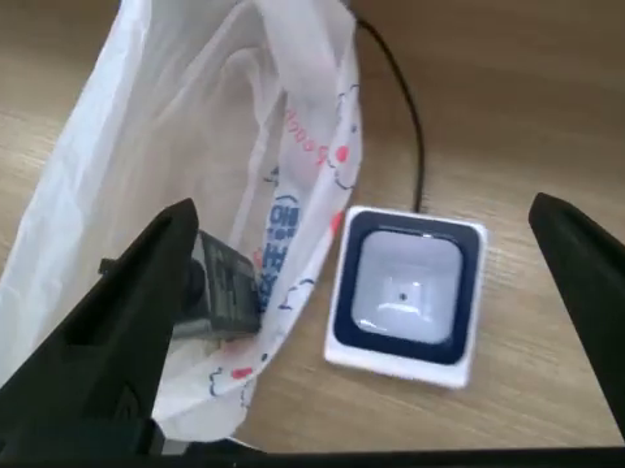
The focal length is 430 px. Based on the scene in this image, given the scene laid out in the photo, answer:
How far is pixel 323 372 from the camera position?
31.0 cm

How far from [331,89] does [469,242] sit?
155 millimetres

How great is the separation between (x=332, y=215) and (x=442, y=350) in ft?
0.361

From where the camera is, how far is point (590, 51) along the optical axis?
1.136ft

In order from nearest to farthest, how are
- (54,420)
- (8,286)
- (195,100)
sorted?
(54,420) → (8,286) → (195,100)

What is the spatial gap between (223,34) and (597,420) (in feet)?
1.285

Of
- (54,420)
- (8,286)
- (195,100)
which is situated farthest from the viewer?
(195,100)

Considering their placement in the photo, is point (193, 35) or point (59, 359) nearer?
point (59, 359)

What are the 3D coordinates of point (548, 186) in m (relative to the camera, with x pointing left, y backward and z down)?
(-0.182, -0.320, -0.037)

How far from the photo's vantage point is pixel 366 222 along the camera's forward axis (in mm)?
268

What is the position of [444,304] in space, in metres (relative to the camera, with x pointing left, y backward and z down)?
(-0.079, -0.252, 0.042)

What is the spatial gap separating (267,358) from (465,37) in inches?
12.56

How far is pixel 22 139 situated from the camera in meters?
0.425

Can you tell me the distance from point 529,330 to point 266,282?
0.192 metres

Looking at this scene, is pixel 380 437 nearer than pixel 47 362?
No

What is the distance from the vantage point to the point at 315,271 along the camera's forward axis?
0.921 ft

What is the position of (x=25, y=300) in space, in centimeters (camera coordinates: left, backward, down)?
(16.2, -24.5, 3.8)

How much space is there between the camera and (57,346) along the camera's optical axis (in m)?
0.075

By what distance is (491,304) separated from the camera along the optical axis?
0.303 m

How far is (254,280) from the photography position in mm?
324

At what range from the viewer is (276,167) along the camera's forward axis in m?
0.359

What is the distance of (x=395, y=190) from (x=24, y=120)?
0.375 metres
